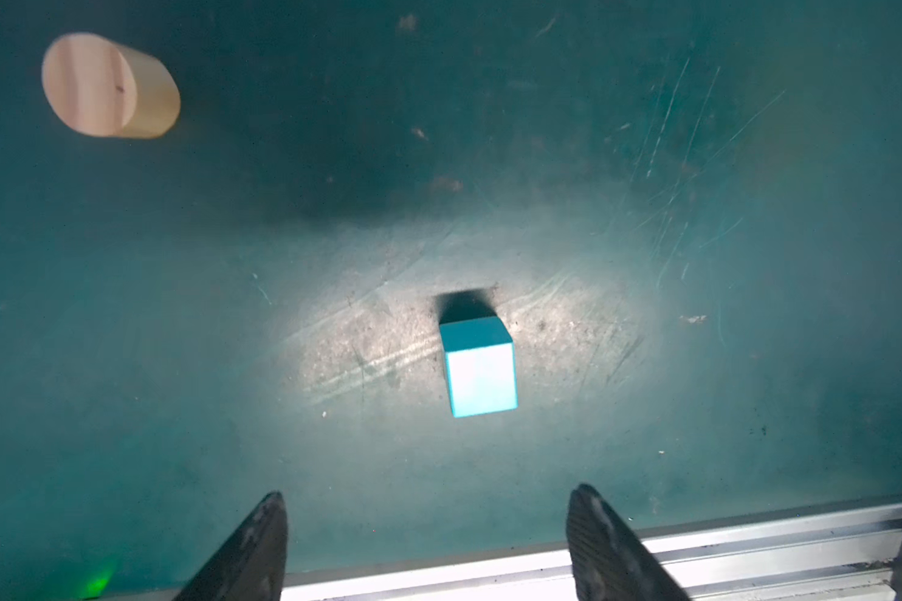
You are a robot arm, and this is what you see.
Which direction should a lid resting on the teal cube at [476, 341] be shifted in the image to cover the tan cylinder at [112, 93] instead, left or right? Left
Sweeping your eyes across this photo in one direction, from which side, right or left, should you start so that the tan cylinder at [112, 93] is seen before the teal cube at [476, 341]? Left
